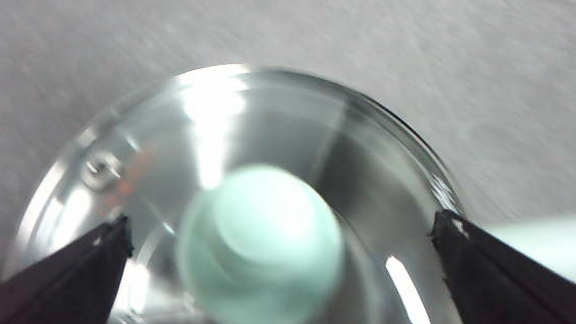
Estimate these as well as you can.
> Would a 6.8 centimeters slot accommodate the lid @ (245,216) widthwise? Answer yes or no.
Yes
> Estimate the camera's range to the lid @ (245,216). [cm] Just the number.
12.2
